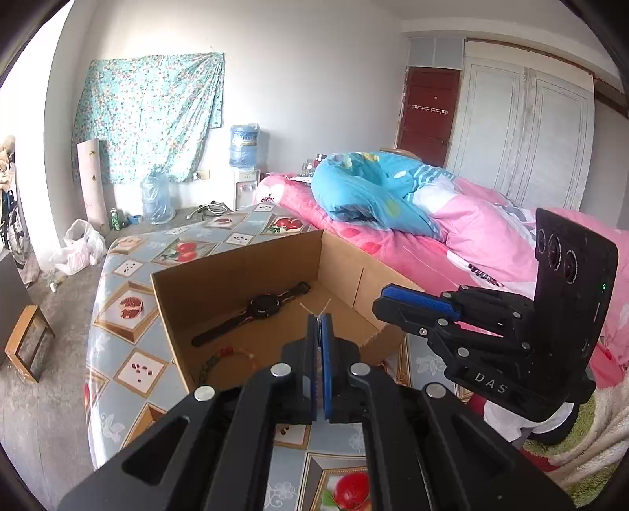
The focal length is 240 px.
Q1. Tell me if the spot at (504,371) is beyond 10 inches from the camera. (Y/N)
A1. N

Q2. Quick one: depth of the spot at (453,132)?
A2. 214.3 centimetres

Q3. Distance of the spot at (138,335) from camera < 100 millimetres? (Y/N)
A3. N

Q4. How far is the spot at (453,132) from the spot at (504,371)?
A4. 298.2 centimetres

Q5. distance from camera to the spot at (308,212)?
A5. 73.2 centimetres

